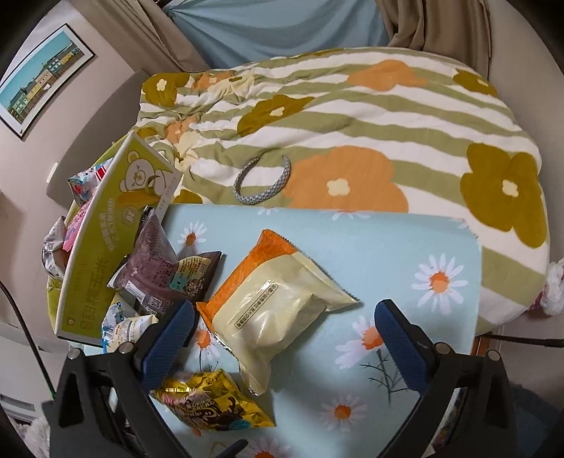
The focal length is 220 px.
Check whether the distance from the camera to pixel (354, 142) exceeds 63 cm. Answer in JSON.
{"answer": false}
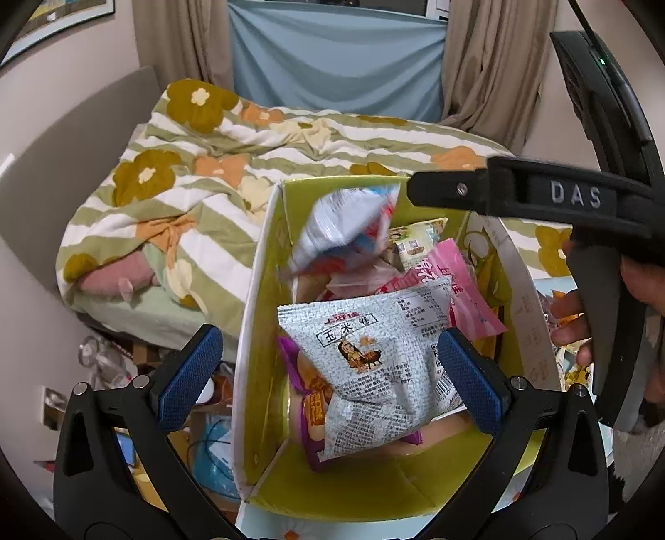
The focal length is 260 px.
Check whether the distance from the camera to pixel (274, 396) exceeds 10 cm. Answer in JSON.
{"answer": true}
